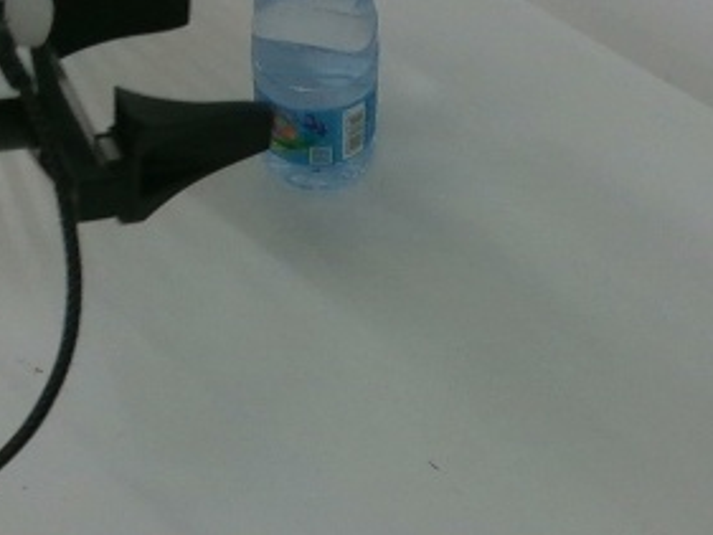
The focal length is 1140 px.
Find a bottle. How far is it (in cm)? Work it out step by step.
Location: (315, 54)
Edges: (252, 50), (379, 50)
Size in the image = 379 - 252 = 127 px
Real size: about 6.2 cm
Depth = focal length * real size / size in the image = 1140 * 6.2 / 127 = 55.7 cm
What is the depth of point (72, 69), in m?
0.65
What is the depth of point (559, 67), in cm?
68.4
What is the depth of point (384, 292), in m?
0.58
